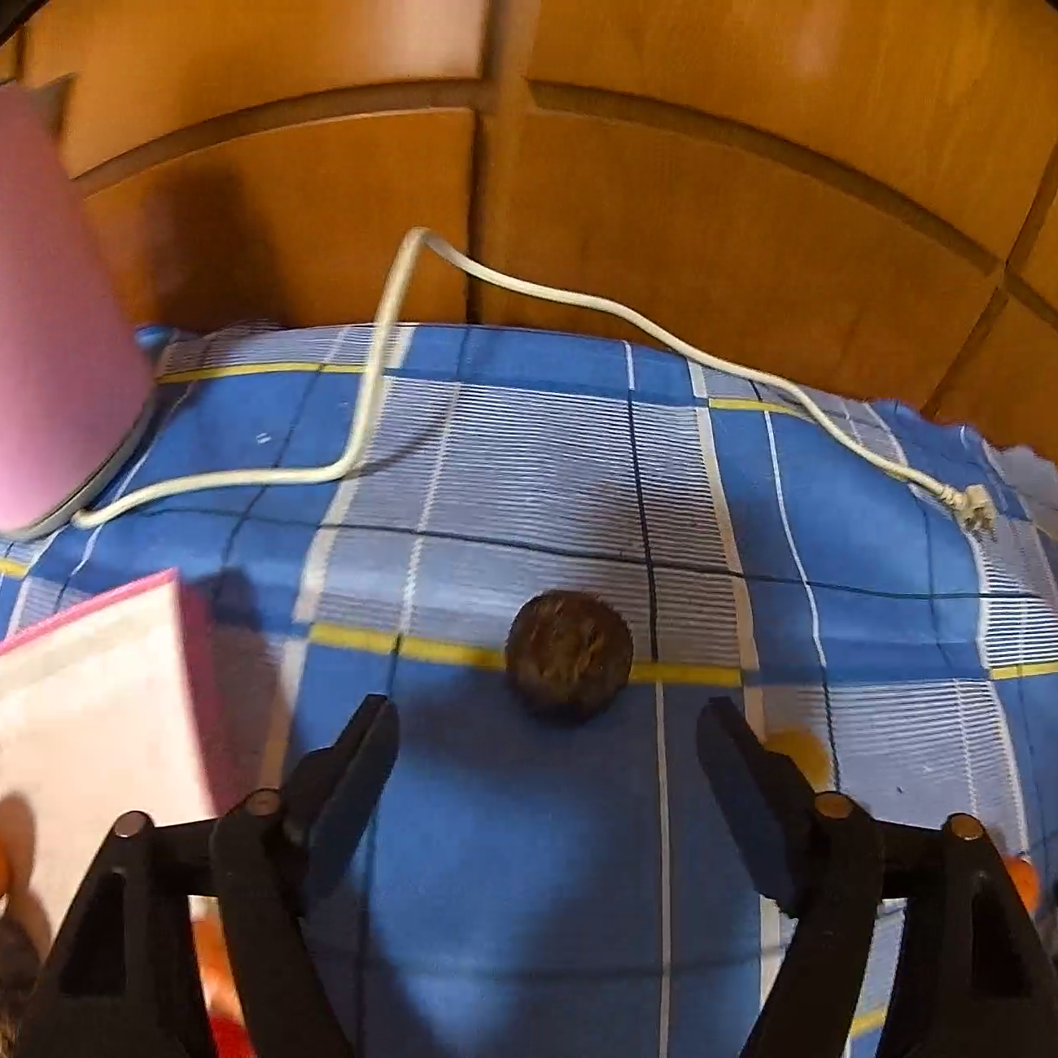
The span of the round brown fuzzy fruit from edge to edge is 43mm.
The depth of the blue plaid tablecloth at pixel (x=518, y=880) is 134mm.
